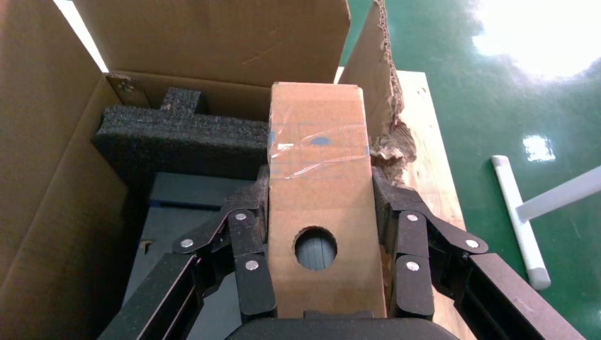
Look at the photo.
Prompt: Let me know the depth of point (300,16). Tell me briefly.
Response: The range from the camera to point (300,16) is 12.7 inches.

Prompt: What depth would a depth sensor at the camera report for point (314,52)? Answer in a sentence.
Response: The distance between the camera and point (314,52) comes out to 14.2 inches.

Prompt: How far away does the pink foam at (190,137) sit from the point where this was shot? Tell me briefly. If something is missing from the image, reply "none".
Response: none

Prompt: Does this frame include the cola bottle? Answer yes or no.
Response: no

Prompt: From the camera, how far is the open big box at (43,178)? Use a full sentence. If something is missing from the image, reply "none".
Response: From where the picture was taken, the open big box at (43,178) is about 11.3 inches away.

